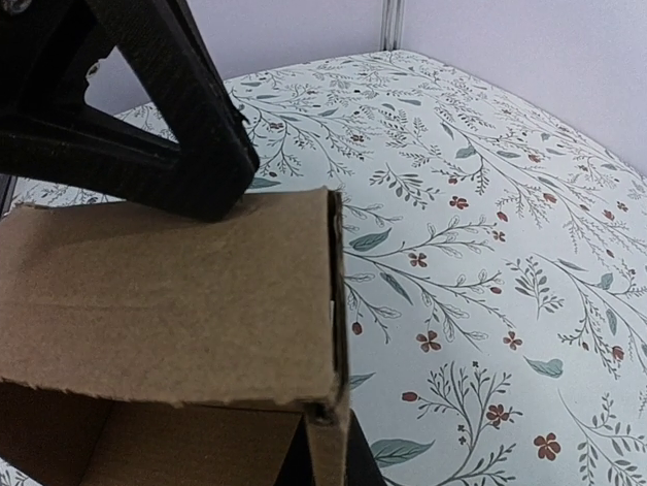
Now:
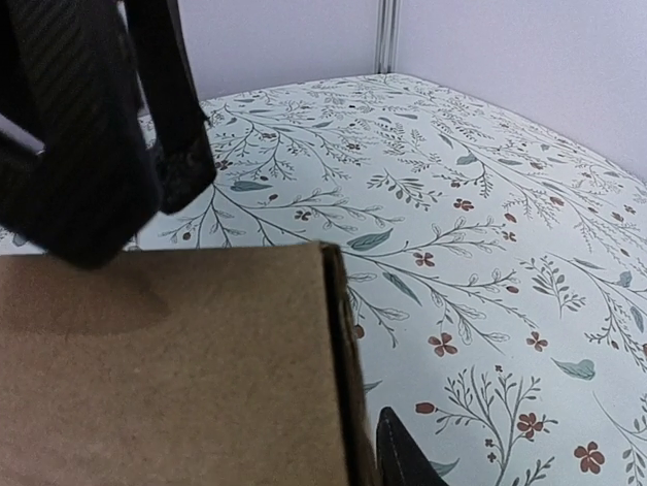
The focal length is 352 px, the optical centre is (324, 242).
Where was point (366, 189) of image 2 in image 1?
[368, 186]
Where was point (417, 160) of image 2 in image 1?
[418, 153]
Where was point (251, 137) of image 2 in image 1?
[259, 128]
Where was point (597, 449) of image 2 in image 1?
[554, 439]
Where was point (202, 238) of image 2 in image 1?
hidden
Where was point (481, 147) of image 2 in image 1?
[481, 137]
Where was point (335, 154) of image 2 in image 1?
[340, 147]
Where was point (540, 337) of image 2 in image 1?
[516, 337]
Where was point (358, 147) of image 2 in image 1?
[361, 138]
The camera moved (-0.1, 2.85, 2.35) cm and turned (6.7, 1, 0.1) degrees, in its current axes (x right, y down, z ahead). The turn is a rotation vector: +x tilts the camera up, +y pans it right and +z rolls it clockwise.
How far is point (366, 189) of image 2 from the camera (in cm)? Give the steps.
Match in image 1: (368, 186)
Lens distortion: small
Without the rotation = (368, 186) rotated by (-6.7, -1, -0.1) degrees = (361, 228)
Parallax in y = 228 - 189 = 39 px
Pixels from centre = 228 - 242 = -14 px
Depth = (focal length × move down - pixels from centre × move ahead) / parallax = (352 × 2.85 - (-14) × 2.35) / 39 = (1003.2 - (-32.9)) / 39 = 1036.1 / 39 = 26.6 cm
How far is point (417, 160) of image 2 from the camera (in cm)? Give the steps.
Match in image 1: (418, 153)
Lens distortion: small
Without the rotation = (418, 153) rotated by (-6.7, -1, -0.1) degrees = (409, 196)
Parallax in y = 196 - 160 = 36 px
Pixels from centre = 196 - 242 = -46 px
Depth = (focal length × move down - pixels from centre × move ahead) / parallax = (352 × 2.85 - (-46) × 2.35) / 36 = (1003.2 - (-108.1)) / 36 = 1111.3 / 36 = 30.9 cm
